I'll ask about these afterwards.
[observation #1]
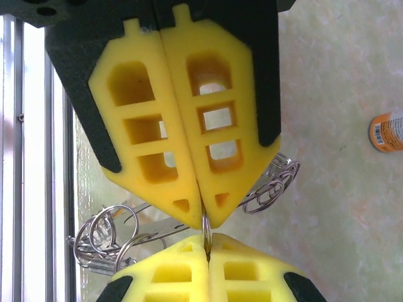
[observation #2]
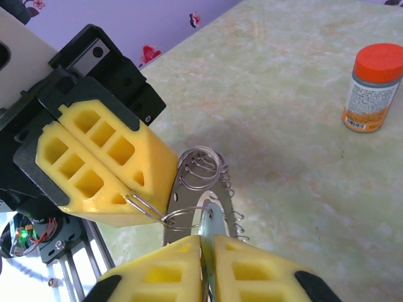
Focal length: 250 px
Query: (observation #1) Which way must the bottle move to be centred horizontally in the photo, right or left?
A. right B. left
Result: B
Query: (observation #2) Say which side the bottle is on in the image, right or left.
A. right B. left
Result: A
